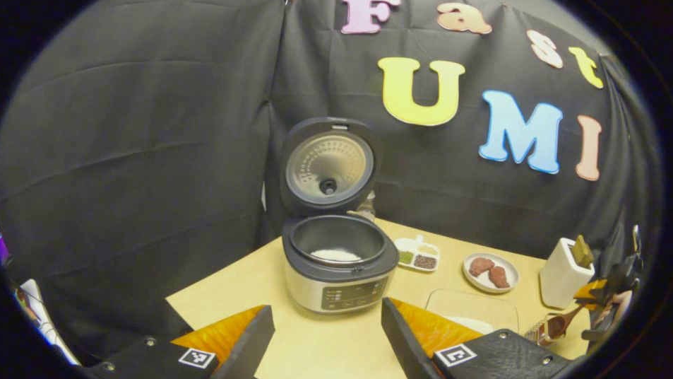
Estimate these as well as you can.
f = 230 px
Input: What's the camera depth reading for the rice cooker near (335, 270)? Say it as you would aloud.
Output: forty centimetres
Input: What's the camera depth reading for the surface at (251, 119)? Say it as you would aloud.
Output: ninety-seven centimetres
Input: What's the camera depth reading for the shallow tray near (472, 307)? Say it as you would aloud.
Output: forty-five centimetres
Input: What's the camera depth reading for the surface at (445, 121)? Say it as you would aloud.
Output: seventy-nine centimetres
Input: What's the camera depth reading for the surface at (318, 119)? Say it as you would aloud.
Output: forty-six centimetres
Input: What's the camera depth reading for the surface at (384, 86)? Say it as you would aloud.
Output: eighty-five centimetres
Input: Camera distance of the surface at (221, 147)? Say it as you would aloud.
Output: eighty-eight centimetres
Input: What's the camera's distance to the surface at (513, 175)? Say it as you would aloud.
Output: seventy-two centimetres
